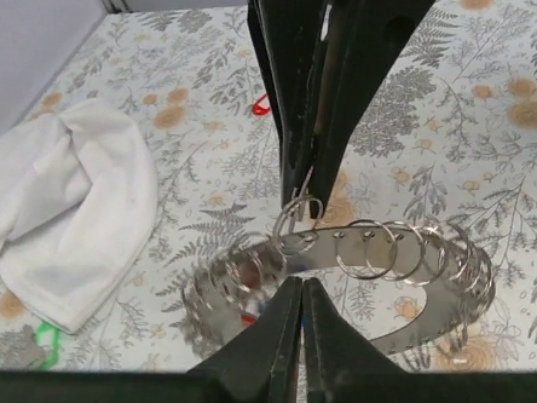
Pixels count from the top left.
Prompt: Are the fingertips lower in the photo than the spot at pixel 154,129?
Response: yep

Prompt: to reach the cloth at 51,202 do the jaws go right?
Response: nope

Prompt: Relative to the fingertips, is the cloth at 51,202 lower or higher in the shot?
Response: higher

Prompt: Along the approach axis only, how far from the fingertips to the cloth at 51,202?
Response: 9.7 inches

